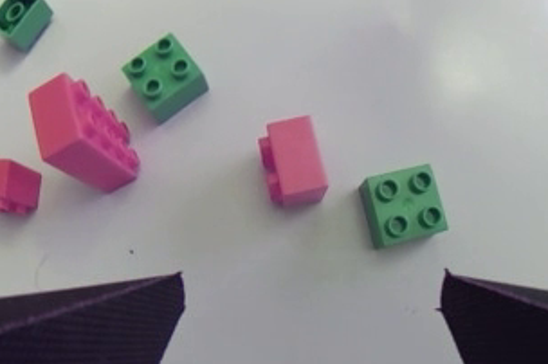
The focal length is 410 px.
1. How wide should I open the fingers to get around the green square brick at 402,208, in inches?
1.3 inches
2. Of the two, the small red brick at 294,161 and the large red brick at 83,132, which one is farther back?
the small red brick
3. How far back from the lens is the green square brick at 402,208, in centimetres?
17.4 centimetres
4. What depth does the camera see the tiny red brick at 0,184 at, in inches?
6.1 inches
